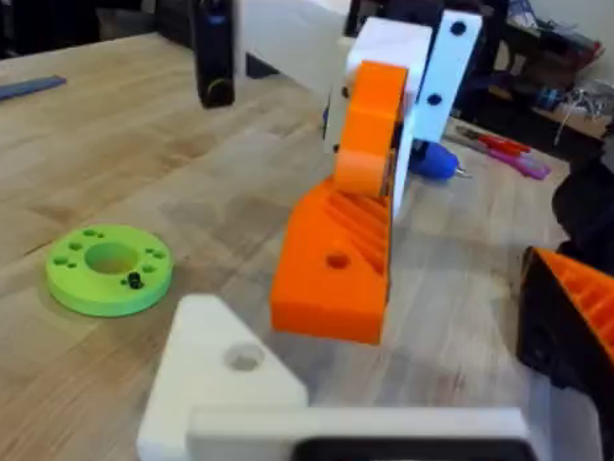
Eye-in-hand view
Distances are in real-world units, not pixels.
How much distance lies between point <156, 85> and point <53, 336>, point to point? No need to be exact. Spell it out. -> four hundred sixty-five millimetres
Camera distance of point <156, 85>? No need to be exact. Spell it out. -> six hundred eighty-seven millimetres
In this picture, how far from the camera is point <53, 336>? No need to be exact. Spell it out. -> three hundred sixteen millimetres
i need the depth for point <215, 103>
No need to be exact. Spell it out. -> three hundred sixty-eight millimetres
Point <309, 45> or point <440, 227>: which one is farther away from the camera? -> point <440, 227>
